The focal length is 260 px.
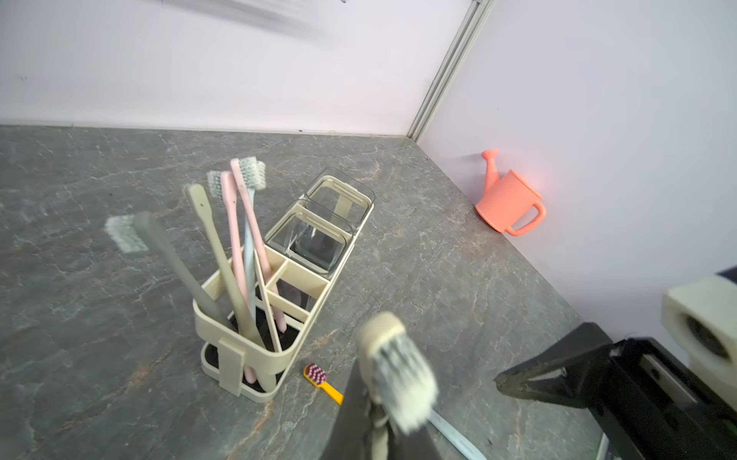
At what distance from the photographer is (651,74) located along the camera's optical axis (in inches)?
18.58

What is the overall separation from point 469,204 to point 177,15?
662mm

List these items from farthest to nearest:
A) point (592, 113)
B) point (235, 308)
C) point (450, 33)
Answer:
point (450, 33) → point (592, 113) → point (235, 308)

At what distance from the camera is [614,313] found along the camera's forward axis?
563mm

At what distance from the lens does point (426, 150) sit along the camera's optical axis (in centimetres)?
84.2

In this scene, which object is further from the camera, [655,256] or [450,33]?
[450,33]

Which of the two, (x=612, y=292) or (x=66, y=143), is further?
(x=612, y=292)

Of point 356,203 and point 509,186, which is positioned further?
point 509,186

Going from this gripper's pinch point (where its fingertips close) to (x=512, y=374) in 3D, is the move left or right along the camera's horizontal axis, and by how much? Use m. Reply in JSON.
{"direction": "right", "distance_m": 0.097}

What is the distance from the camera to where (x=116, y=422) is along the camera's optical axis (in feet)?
0.669

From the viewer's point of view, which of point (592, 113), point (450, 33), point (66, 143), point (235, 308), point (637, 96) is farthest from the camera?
point (450, 33)

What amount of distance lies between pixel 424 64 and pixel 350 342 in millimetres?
684

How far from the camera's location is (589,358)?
16.0cm

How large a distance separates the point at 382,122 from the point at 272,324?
673 millimetres

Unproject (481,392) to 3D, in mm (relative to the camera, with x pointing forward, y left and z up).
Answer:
(344, -146, -206)

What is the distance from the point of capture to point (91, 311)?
242mm

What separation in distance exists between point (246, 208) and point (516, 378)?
225 millimetres

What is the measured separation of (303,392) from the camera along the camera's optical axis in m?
0.266

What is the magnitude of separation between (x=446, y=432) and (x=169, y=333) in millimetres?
310

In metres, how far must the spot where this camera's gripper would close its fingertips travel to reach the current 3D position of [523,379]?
0.141

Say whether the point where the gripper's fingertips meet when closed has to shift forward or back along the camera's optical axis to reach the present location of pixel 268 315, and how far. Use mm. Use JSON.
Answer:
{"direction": "forward", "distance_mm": 99}

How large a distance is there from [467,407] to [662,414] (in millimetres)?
224

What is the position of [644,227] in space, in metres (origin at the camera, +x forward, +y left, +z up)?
(0.510, -0.538, -0.001)

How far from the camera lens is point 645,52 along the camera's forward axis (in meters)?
0.474

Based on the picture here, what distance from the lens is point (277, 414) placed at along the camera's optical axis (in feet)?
0.806

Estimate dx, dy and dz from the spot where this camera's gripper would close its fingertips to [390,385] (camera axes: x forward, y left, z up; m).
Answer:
(-0.032, -0.005, 0.014)

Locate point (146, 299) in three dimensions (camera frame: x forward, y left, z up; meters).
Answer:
(0.265, 0.231, -0.070)
